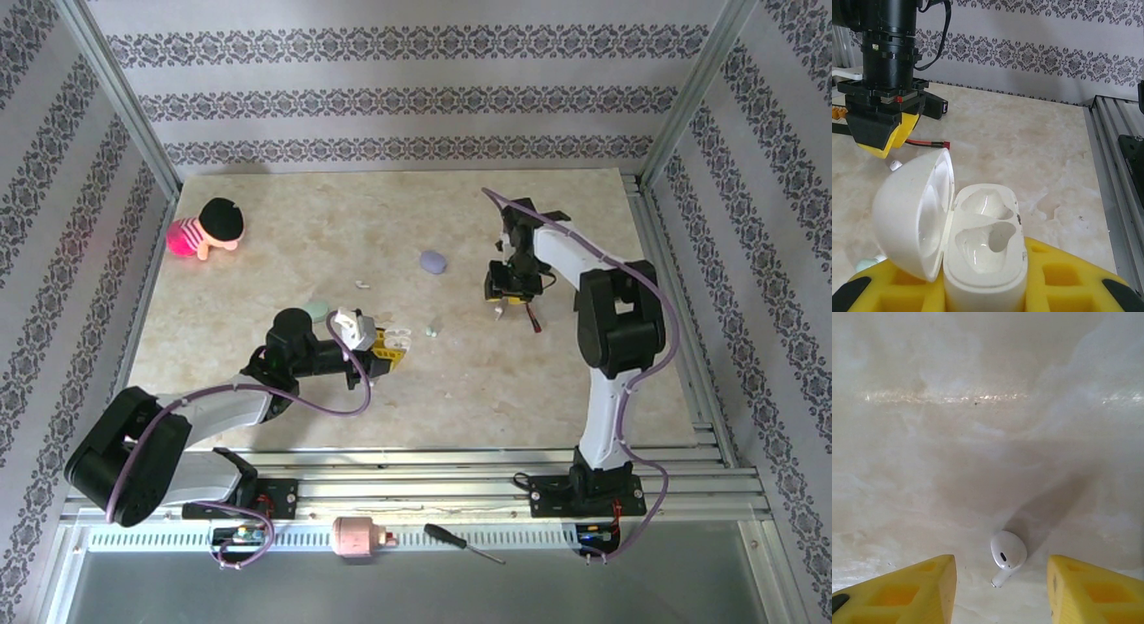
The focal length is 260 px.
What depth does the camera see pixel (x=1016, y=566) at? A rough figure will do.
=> About 0.12 m from the camera.
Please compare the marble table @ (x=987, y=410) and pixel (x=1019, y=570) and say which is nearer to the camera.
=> The marble table @ (x=987, y=410), it seems.
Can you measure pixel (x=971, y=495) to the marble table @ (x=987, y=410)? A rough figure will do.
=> 0.04 m
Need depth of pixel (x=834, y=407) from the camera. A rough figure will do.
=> 0.11 m or so.
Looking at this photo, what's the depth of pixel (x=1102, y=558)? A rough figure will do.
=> That's 0.11 m.
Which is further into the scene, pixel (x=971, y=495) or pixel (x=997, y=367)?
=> Pixel (x=971, y=495) is the farther one.
